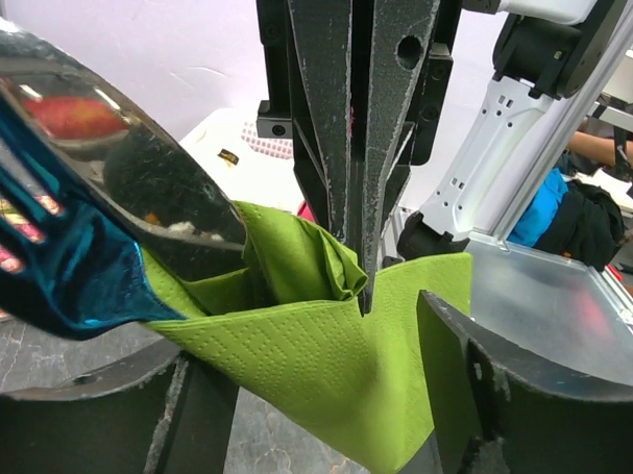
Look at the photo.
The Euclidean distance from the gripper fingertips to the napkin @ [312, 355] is 39mm.
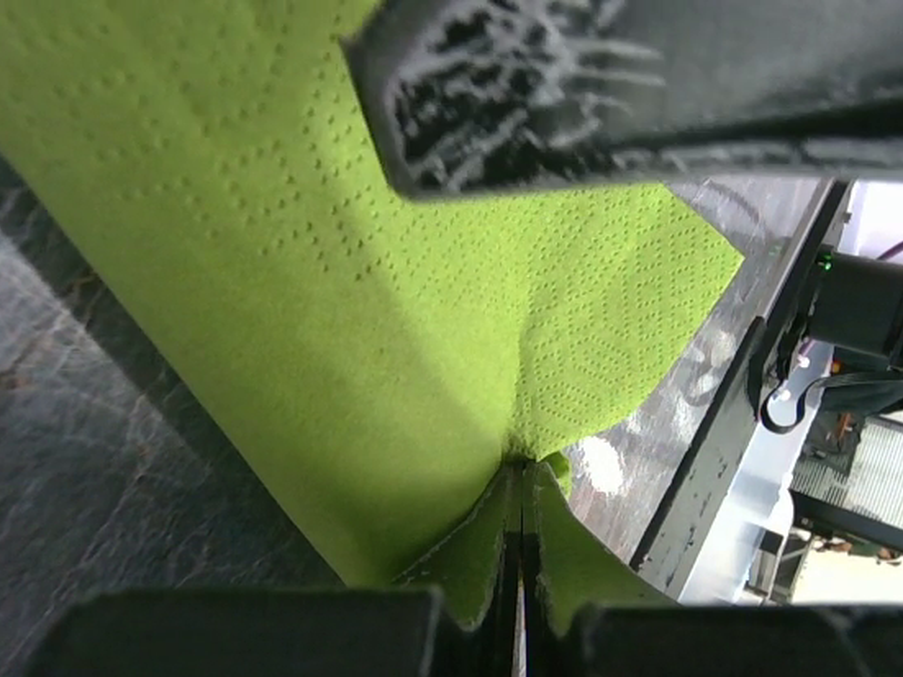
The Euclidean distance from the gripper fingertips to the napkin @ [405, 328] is 59mm.
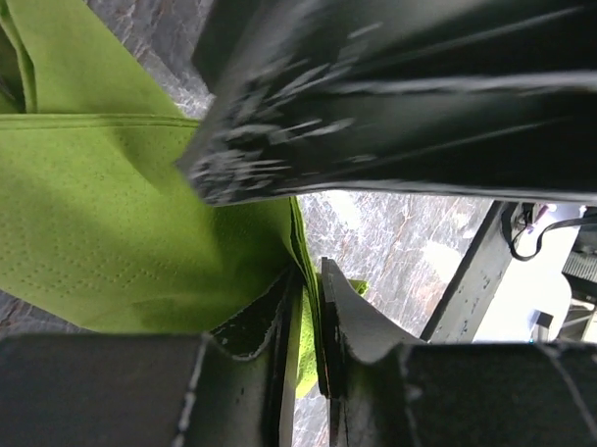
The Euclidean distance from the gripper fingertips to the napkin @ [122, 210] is 78mm.
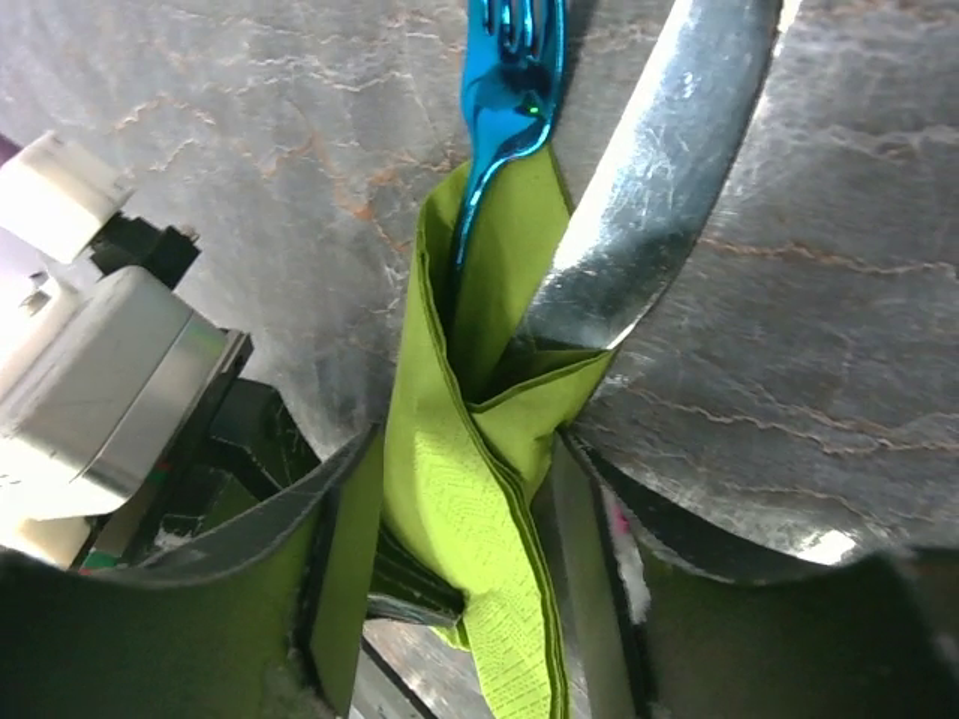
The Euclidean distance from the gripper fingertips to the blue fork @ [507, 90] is 82mm.
